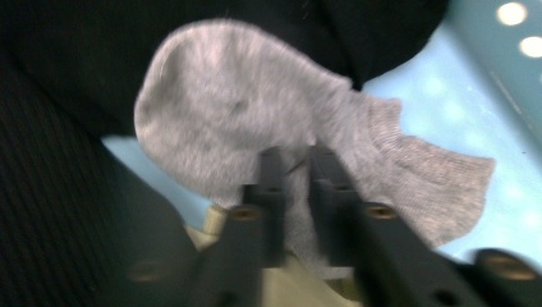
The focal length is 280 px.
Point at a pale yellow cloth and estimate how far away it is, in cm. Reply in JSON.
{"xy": [294, 289], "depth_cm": 10.5}
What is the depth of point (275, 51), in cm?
8.7
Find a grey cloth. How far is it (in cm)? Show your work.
Location: (238, 97)
Edge pixels: (148, 70), (465, 233)
Size in the image = sqrt((465 - 148)^2 + (233 - 70)^2) = 356 px
Physical size: about 12.1 cm
Distance from the camera = focal length * physical size / size in the image = 280 * 12.1 / 356 = 9.5 cm
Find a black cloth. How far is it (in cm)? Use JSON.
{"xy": [82, 44], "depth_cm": 11.4}
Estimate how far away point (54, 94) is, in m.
0.116
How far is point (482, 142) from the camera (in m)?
0.125
